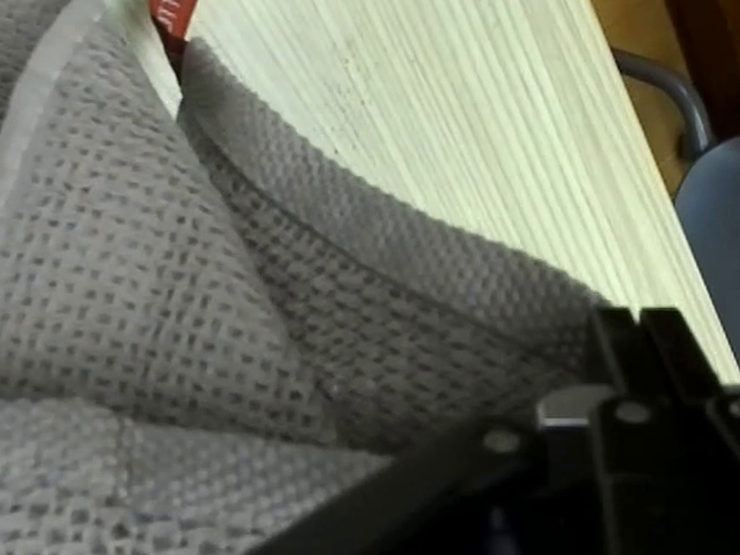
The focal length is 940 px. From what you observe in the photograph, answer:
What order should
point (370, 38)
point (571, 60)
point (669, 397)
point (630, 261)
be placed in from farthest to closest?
1. point (630, 261)
2. point (571, 60)
3. point (370, 38)
4. point (669, 397)

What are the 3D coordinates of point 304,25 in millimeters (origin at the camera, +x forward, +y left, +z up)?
(332, 22, 88)

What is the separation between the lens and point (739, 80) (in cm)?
135.0

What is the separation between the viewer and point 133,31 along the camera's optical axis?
11.97 inches

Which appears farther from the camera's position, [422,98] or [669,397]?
[422,98]

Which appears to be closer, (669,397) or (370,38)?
(669,397)

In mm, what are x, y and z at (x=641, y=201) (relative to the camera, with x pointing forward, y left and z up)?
(429, -126, 36)

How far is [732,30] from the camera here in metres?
1.299

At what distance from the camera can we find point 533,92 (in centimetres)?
38.7

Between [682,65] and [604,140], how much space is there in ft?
3.714

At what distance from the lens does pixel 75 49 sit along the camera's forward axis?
0.230 meters

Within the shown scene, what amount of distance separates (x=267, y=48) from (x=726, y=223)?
0.669 meters

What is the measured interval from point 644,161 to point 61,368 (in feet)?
0.998

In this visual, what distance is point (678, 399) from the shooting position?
5.22 inches

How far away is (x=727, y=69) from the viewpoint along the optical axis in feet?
4.446

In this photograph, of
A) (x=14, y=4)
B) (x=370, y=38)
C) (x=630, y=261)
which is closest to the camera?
(x=14, y=4)

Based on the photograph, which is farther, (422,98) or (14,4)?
(422,98)

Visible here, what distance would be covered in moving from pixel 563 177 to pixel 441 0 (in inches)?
3.76

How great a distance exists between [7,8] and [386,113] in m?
0.142

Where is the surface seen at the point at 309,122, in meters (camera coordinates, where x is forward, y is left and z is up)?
(0.339, 0.021, 0.055)

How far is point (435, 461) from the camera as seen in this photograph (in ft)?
0.381

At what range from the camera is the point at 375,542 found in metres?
0.101

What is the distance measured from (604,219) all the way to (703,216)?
1.613 ft
